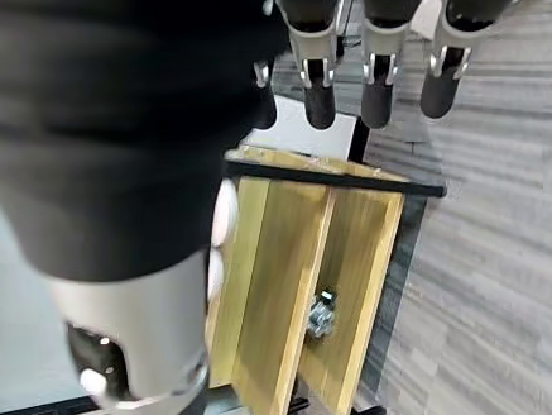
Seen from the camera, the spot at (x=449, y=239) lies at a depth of 74.4 cm.
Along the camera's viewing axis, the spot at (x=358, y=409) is 91.5 cm out.
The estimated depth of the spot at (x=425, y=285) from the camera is 78.4 cm.
